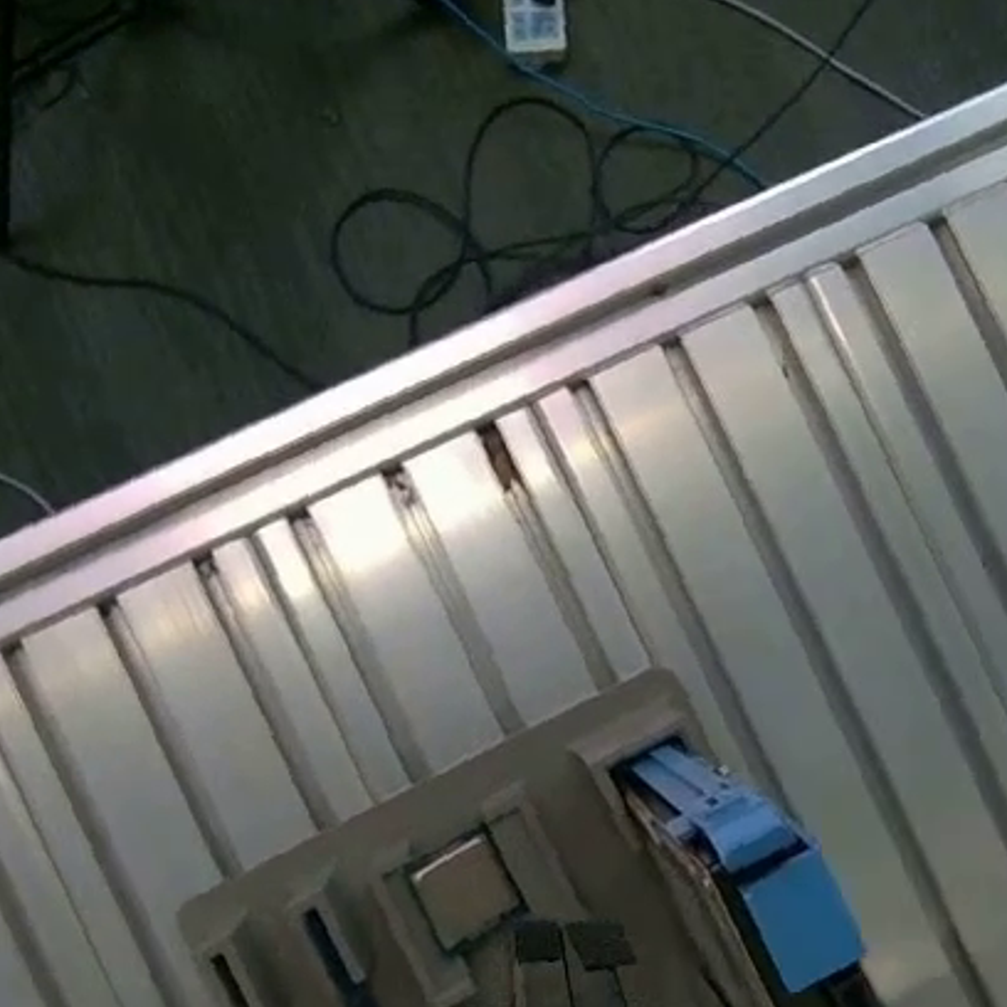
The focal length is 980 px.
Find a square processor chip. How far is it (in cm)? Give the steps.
Pixel: (452, 894)
Edge pixels: (427, 912), (505, 870)
Size in pixels = √((505 − 427)² + (912 − 870)²) = 89 px
True size ≈ 3.2 cm
Distance = focal length × true size ÷ size in pixels = 980 × 3.2 ÷ 89 = 35.2 cm
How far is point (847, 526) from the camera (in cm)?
38.5
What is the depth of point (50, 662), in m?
0.372
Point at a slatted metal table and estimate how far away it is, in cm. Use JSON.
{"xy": [899, 480], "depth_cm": 38.9}
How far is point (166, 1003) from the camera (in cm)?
36.9
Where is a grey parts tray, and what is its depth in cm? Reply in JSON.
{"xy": [531, 800], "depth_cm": 36.7}
